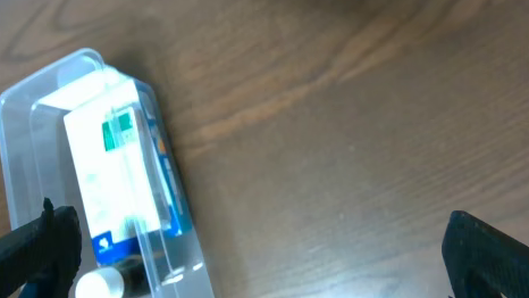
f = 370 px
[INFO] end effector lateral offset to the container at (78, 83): left 18.7 centimeters
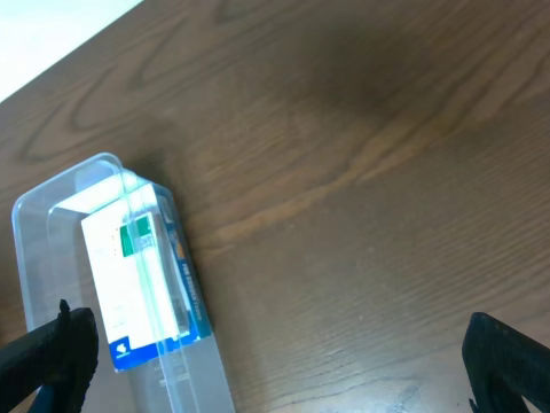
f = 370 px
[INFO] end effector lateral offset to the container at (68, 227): left 23.6 centimeters
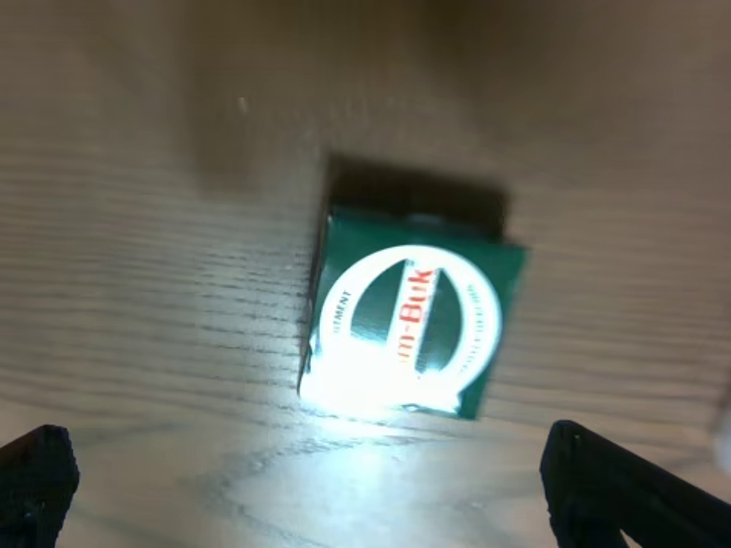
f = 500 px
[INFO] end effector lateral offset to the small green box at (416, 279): right 3.7 centimeters
